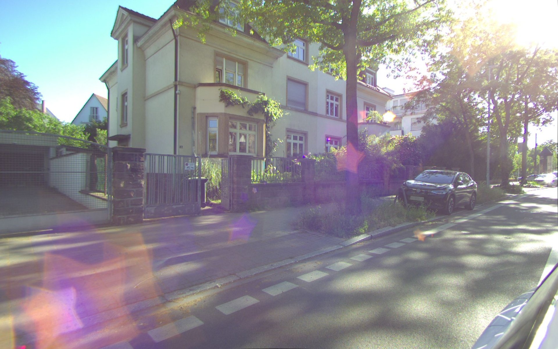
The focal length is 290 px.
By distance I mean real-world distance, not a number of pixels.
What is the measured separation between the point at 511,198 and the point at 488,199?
3.77 metres

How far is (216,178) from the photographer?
40.2 feet

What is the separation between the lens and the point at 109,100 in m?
21.9

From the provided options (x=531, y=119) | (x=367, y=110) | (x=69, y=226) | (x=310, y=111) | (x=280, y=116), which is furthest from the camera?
(x=531, y=119)

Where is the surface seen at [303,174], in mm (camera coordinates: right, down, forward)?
(1120, 145, 11524)

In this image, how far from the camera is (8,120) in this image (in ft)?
81.1

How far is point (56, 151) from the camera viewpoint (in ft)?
59.3

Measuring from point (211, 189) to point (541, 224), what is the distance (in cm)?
1097

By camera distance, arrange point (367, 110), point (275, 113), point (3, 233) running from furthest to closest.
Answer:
1. point (367, 110)
2. point (275, 113)
3. point (3, 233)

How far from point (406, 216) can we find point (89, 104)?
197ft

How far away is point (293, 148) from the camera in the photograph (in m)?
21.3

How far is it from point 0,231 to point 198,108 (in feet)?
29.2

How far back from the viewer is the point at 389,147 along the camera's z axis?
21116mm

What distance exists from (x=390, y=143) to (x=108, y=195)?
22.6 m

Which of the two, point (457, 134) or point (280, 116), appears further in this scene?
point (457, 134)

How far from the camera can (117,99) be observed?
1787cm

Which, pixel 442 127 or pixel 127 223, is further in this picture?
pixel 442 127

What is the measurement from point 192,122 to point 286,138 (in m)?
6.33

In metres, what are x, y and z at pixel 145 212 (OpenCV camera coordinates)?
(-3.34, 1.02, 7.45)

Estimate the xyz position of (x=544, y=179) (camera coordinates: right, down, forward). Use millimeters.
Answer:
(31059, 943, 33326)

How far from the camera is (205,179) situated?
10.5 meters

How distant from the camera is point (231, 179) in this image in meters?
9.39
